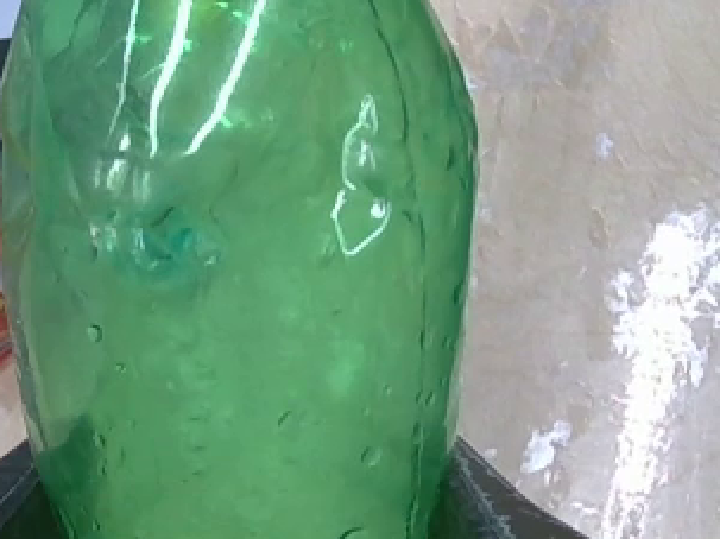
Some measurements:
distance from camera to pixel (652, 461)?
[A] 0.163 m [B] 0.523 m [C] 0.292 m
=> C
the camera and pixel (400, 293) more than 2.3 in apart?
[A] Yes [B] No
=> A
